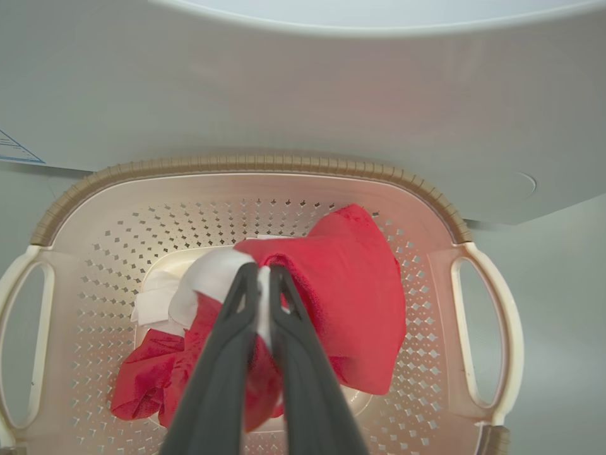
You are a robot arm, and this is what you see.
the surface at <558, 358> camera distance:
46 cm
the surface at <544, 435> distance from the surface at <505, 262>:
25 cm
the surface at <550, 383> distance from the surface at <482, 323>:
15 cm
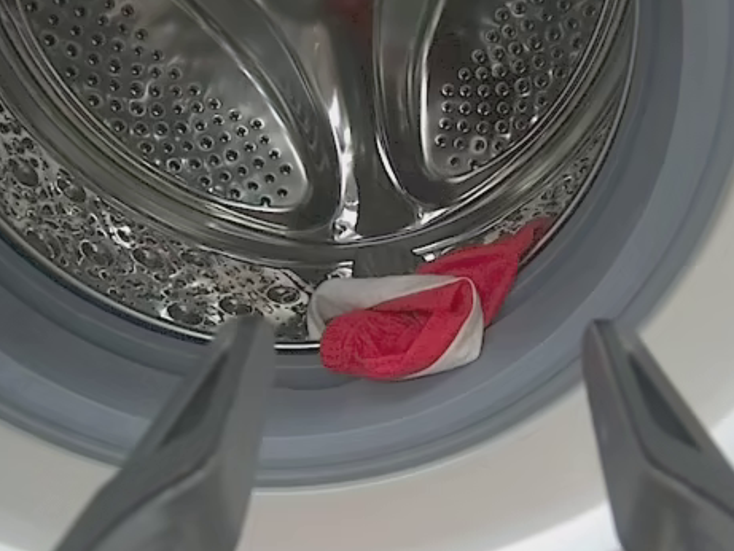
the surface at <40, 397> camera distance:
32 cm
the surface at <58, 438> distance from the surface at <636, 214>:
24 cm
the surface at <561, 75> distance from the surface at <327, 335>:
34 cm
